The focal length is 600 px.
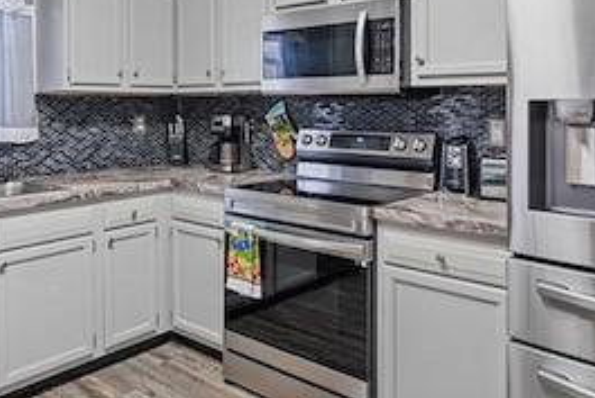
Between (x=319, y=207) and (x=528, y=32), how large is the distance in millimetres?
1120

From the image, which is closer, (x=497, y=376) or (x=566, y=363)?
(x=566, y=363)

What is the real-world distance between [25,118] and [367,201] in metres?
1.94

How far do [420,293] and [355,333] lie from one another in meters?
0.34

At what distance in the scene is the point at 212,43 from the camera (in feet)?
11.2

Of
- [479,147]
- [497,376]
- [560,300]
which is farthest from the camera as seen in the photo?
[479,147]

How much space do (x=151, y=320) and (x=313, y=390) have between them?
3.39ft

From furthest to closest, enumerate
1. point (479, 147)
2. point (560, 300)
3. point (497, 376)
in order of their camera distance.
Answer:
point (479, 147)
point (497, 376)
point (560, 300)

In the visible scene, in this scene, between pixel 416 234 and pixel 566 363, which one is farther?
pixel 416 234

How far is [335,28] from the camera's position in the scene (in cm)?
281

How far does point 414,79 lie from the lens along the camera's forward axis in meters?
2.67

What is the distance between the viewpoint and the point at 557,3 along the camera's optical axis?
68.6 inches

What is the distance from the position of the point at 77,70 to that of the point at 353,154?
1561 millimetres

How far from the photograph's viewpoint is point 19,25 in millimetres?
3127

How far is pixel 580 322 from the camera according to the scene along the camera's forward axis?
185 centimetres

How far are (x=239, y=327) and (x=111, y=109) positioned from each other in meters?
1.63

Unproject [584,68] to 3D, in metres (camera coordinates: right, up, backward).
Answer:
(0.78, 0.37, -1.73)

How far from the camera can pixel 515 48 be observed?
185cm

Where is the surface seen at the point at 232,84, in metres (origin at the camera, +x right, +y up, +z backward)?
(-0.38, 0.66, -3.36)

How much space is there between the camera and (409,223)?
241cm

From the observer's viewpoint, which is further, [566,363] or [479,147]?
[479,147]

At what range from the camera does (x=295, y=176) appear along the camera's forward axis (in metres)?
3.38

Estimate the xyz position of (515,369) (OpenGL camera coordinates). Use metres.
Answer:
(0.63, -0.48, -2.00)
